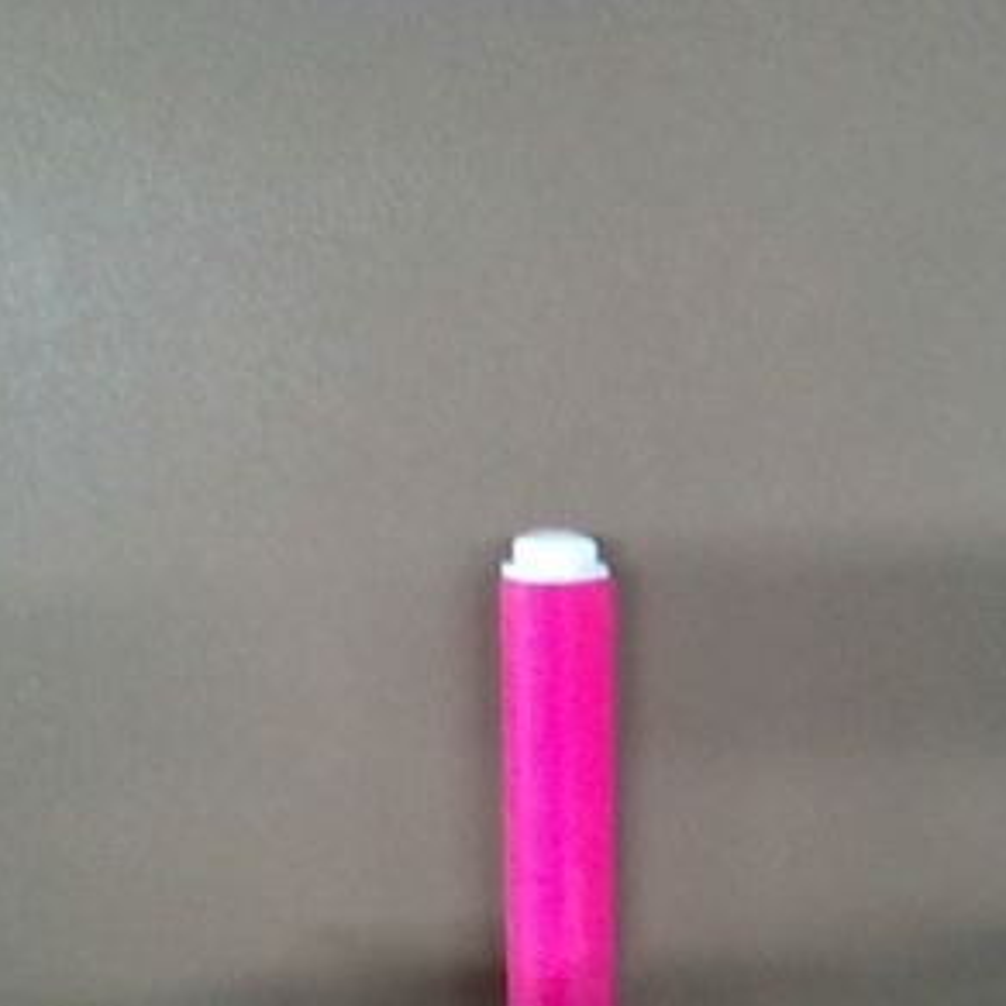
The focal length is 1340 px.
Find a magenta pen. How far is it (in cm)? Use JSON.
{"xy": [556, 590], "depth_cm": 18.0}
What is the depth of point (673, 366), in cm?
19.1
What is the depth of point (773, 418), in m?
0.191
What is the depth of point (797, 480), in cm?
19.2
